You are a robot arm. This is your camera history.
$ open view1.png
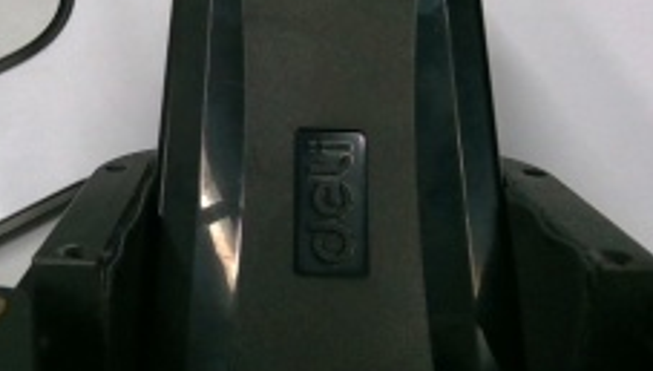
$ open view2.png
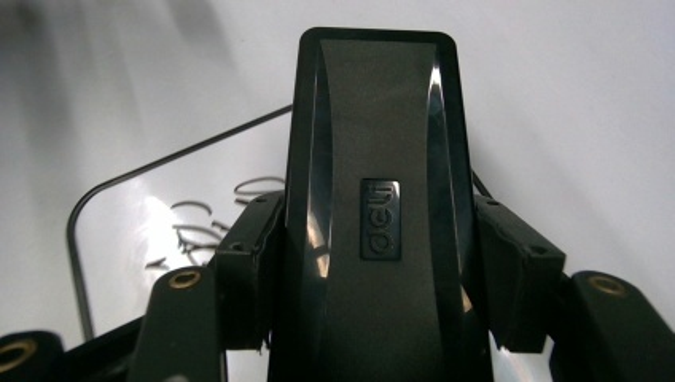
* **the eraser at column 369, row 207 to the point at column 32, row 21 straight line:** 24 centimetres.
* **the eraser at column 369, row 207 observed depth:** 8 centimetres.
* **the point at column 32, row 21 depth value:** 19 centimetres.
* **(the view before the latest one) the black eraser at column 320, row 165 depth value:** 8 centimetres.
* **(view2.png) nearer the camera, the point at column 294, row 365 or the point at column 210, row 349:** The point at column 210, row 349.
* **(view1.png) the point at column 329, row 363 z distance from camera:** 7 centimetres.
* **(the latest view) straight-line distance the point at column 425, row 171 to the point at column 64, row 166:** 17 centimetres.
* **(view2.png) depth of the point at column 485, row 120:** 16 centimetres.
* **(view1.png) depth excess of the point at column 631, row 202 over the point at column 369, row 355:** 7 centimetres.
